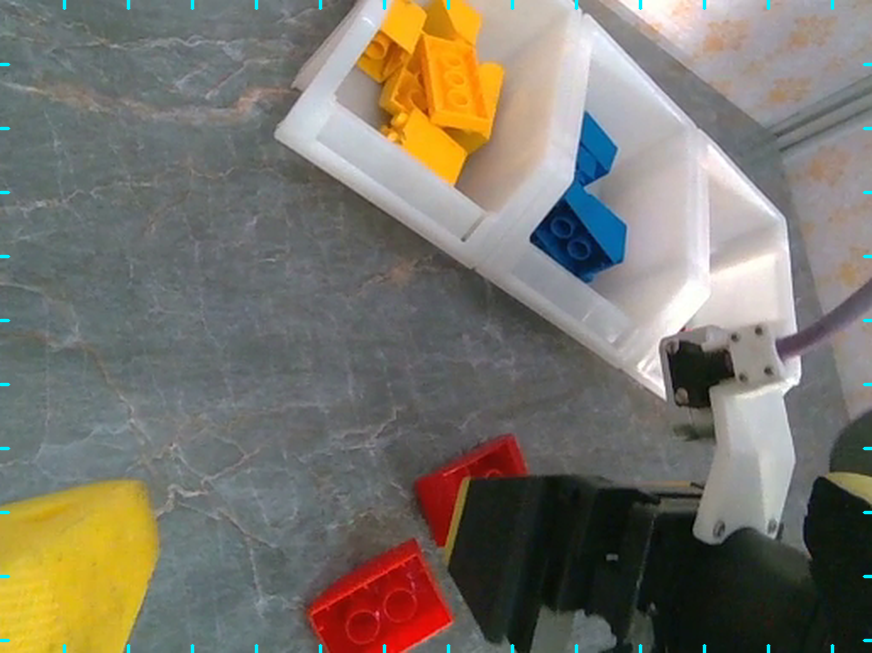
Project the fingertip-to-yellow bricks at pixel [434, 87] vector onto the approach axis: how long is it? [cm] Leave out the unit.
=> 29.4
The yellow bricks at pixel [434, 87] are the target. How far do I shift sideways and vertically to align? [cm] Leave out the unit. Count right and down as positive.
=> [-2.4, -0.3]
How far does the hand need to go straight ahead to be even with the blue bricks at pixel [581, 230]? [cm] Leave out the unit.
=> 27.7
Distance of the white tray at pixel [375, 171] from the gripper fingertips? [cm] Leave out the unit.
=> 23.6
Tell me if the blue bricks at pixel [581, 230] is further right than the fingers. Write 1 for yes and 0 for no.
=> 1
